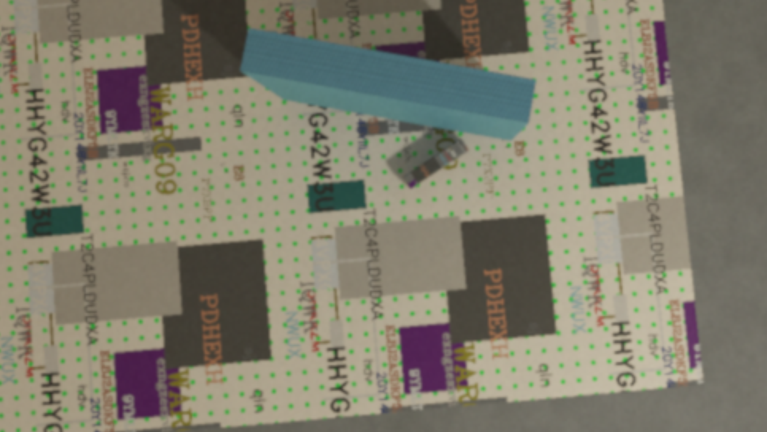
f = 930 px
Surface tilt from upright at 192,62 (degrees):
90
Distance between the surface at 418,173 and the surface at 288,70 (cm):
20
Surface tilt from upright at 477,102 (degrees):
90
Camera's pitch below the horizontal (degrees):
86
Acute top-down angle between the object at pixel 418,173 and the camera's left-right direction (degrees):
33
